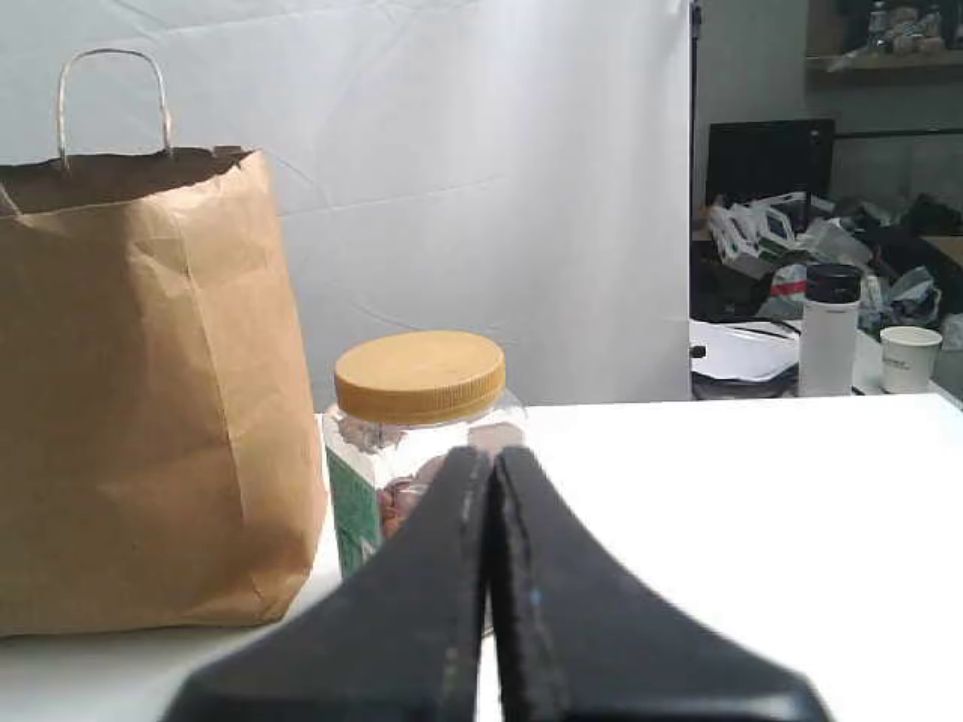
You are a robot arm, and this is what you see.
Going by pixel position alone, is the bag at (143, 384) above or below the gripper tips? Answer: The bag at (143, 384) appears above the gripper tips in the picture.
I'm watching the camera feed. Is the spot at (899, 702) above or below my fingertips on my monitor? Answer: In the photo, the spot at (899, 702) is below the fingertips.
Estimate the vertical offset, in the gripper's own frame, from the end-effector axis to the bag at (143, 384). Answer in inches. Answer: It's 3.3 inches down in the gripper's frame.
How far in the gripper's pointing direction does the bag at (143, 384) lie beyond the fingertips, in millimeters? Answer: Approx. 244 millimeters.
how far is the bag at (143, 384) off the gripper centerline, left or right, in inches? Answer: My estimate is 6.6 inches left.
